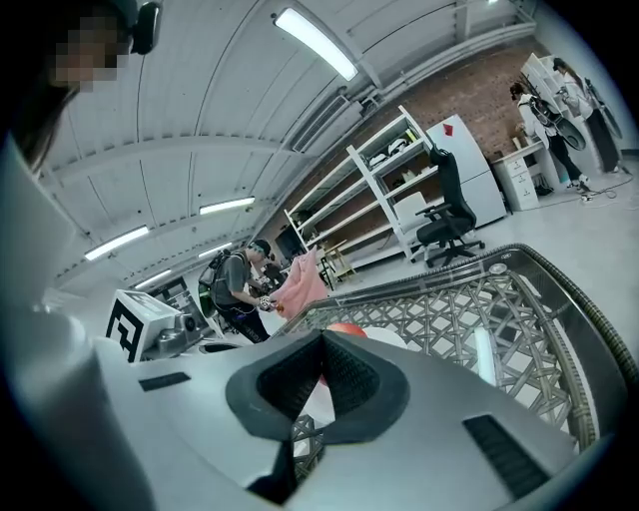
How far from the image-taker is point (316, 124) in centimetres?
200.2

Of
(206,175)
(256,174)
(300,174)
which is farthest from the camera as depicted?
(300,174)

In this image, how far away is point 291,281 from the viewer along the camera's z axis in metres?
2.00

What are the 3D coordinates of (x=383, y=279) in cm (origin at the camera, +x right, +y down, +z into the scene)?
(86.5, 33.4, 201.0)

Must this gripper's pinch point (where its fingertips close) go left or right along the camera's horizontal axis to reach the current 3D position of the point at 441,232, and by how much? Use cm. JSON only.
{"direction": "right", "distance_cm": 104.7}

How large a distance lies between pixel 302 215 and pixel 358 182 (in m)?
1.56

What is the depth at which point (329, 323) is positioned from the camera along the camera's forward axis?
0.37 meters

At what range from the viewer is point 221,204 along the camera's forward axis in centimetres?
250.5

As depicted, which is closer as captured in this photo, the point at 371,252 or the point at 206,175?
the point at 206,175

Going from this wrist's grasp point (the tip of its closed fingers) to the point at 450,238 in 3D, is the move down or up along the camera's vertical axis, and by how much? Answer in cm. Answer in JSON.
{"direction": "up", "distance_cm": 21.8}

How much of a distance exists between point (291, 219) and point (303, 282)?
2.27 metres

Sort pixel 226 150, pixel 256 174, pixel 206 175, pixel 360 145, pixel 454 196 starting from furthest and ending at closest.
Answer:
pixel 256 174, pixel 360 145, pixel 206 175, pixel 226 150, pixel 454 196

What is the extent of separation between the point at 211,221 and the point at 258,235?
5.724 ft

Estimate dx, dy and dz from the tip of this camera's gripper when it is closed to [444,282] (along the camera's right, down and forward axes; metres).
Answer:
(0.247, 0.000, 0.138)

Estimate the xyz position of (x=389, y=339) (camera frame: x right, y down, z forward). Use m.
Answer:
(0.090, 0.111, 0.175)

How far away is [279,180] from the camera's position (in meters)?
3.48

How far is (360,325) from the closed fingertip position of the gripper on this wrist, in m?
0.22

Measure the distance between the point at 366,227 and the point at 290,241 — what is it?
2138 mm

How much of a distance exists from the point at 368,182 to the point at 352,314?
7.381 ft

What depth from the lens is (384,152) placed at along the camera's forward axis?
224.9 cm

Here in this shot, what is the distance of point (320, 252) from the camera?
3193 mm

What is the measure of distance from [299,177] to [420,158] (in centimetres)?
268.0

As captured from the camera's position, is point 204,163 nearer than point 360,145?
Yes

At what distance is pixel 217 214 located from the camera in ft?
10.12

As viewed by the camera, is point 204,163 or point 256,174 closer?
point 204,163

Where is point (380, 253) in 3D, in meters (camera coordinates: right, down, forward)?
(1.113, -0.060, 2.742)

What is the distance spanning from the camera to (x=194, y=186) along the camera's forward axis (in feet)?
6.66
